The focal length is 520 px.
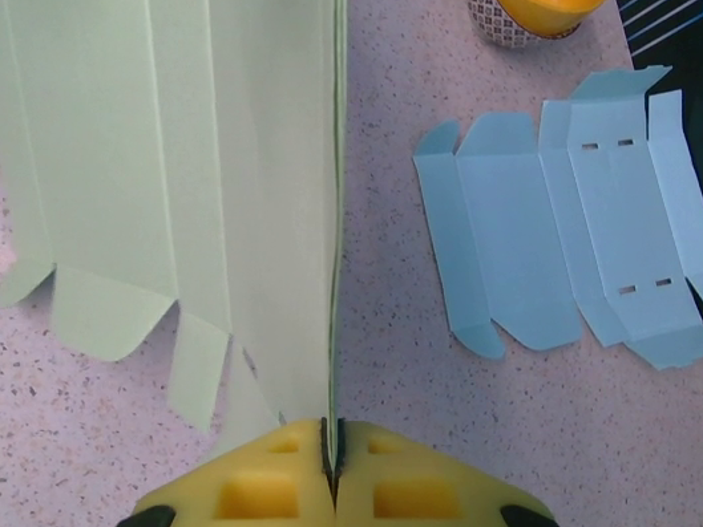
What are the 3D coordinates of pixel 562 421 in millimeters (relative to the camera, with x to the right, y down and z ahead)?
(180, 135, 451)

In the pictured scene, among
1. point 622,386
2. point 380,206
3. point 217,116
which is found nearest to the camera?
point 217,116

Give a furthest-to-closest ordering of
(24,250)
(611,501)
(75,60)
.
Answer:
(611,501), (24,250), (75,60)

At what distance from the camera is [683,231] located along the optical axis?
535 mm

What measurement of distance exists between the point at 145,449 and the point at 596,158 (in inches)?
18.71

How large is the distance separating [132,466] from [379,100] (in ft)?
1.066

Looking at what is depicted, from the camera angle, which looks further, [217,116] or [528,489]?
[528,489]

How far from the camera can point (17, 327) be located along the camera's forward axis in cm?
29.2

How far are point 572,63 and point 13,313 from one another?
1.791 ft

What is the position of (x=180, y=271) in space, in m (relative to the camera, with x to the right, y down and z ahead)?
(-0.068, 0.003, 0.203)

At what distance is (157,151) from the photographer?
188mm

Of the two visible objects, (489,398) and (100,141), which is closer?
(100,141)

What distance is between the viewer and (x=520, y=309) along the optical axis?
449mm

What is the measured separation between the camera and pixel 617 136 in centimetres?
53.2

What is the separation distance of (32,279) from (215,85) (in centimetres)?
18.4

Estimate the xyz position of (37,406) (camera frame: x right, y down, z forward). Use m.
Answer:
(-0.180, 0.083, 0.290)

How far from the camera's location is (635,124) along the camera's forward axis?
0.538 meters

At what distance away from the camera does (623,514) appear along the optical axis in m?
0.462

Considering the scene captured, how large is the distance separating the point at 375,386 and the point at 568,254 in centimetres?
23.1

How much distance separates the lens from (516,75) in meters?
0.504

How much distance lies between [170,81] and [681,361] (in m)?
0.480

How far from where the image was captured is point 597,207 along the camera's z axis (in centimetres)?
51.2

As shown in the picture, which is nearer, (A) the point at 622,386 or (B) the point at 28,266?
(B) the point at 28,266
